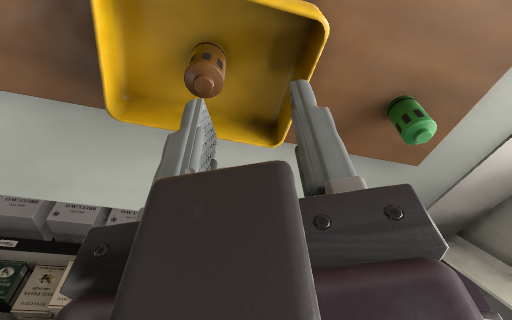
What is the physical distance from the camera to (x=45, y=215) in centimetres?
132.9

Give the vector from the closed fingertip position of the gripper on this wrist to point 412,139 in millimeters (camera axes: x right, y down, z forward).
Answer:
(122, 13, 47)

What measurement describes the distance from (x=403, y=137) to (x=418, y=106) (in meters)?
0.027

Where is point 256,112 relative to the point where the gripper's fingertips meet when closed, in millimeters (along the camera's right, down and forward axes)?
(4, -11, 65)

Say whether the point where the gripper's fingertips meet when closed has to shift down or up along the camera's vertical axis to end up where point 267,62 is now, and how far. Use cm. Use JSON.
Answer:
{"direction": "up", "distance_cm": 4.1}

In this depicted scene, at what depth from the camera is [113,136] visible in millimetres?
249

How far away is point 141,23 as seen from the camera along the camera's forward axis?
171 millimetres

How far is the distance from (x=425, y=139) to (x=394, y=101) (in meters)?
0.040

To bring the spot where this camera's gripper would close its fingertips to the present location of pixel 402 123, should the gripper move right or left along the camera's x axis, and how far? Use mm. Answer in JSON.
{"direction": "right", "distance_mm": 115}

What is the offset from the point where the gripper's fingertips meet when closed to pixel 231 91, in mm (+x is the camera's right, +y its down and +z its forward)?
(-16, -24, 51)

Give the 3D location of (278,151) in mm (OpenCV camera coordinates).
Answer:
(23, -9, 269)

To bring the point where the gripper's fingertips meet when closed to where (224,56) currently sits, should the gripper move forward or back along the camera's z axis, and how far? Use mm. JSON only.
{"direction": "forward", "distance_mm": 24}

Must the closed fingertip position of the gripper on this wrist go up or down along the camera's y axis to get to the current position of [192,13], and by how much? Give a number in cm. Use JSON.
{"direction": "up", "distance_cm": 6.3}

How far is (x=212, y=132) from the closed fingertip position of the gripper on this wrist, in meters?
0.025

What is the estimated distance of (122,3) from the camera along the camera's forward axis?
163mm

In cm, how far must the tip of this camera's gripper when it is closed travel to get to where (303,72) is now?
5.3

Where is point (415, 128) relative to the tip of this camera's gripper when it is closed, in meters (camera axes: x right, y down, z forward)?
(0.120, 0.006, 0.040)

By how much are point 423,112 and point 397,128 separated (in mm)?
20

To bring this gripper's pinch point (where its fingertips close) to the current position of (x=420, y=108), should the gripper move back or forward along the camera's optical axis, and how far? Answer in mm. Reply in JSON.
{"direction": "forward", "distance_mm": 48}

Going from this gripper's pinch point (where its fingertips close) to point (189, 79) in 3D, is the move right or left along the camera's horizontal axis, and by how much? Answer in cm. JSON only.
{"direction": "left", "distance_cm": 3.6}
